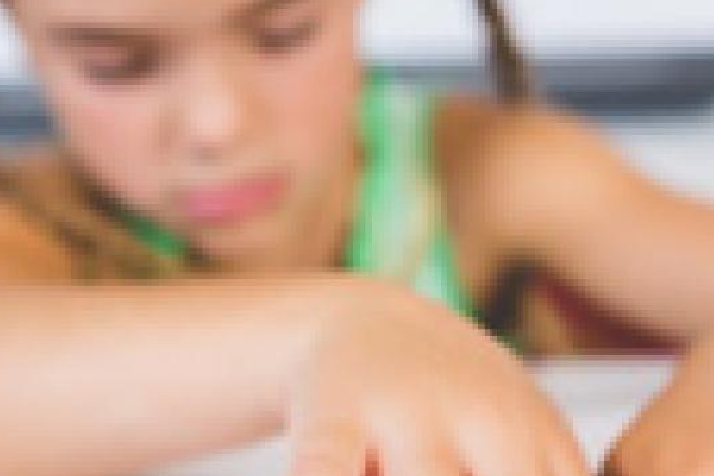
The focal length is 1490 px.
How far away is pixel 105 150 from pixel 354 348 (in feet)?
0.84

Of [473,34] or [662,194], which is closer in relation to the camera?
[662,194]

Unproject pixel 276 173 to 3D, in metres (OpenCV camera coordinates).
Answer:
(-0.03, -0.02, 0.57)

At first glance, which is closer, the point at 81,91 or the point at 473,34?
the point at 81,91

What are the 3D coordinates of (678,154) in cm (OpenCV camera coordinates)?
(27, -7, 126)

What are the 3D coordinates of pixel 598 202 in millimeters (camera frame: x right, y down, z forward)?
(107, -15, 663)

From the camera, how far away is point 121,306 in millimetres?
421

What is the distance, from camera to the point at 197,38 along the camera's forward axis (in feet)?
1.70

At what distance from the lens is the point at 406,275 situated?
27.4 inches

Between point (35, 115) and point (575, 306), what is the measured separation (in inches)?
25.9

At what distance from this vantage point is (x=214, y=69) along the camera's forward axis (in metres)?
0.52

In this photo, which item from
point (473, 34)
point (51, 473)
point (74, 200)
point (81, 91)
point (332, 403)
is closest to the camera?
point (332, 403)

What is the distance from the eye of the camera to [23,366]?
415 millimetres

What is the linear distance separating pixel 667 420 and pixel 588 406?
0.50 feet

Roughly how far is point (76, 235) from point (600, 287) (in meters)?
0.23

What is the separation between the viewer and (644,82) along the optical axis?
1.23 meters

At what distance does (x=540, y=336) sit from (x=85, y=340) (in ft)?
1.23

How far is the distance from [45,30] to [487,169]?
0.77ft

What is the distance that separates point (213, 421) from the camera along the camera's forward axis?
0.39 m

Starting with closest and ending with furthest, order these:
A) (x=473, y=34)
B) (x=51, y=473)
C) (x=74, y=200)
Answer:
(x=51, y=473) → (x=74, y=200) → (x=473, y=34)

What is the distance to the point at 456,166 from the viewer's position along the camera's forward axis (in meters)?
0.72

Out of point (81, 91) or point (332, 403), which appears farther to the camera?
point (81, 91)

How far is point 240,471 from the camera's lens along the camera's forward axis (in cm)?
45
